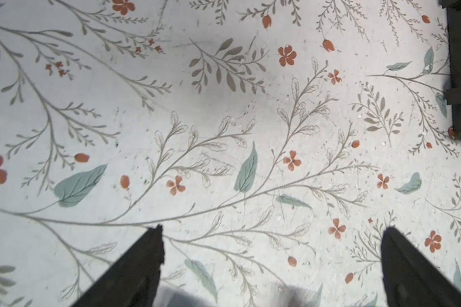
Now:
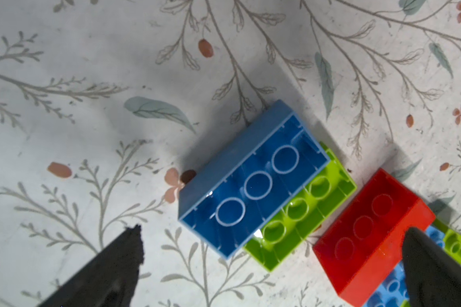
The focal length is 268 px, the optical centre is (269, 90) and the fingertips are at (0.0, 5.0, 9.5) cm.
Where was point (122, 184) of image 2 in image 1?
out of view
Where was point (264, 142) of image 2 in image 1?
out of view
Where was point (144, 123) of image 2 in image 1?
out of view
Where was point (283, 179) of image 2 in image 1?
out of view
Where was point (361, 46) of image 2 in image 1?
[219, 234]
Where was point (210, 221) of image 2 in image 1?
out of view
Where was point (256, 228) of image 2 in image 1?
out of view
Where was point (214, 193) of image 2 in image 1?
out of view
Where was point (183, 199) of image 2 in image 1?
out of view
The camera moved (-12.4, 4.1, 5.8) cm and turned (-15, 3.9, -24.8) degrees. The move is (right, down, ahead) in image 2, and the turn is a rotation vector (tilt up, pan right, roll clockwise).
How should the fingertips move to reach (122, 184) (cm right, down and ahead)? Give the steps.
Match in image 1: out of view, so can't triangulate
Depth ≈ 12.2 cm
Right of the camera ≈ -6.7 cm
Down from the camera ≈ 4.0 cm
Offset = (right, down, depth) - fingertips = (-6.7, 4.0, 12.2) - (0.0, 5.0, 9.5) = (-6.7, -1.0, 2.7) cm
Would closing now pinch that exact spot? no
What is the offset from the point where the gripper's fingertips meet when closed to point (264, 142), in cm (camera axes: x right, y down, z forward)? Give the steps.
Match in image 1: out of view, so can't triangulate
Depth ≈ 11.2 cm
Right of the camera ≈ -0.2 cm
Down from the camera ≈ 2.0 cm
Offset = (right, down, depth) - fingertips = (-0.2, 2.0, 11.2) - (0.0, 5.0, 9.5) = (-0.2, -3.0, 1.7) cm
Would closing now pinch that exact spot? no
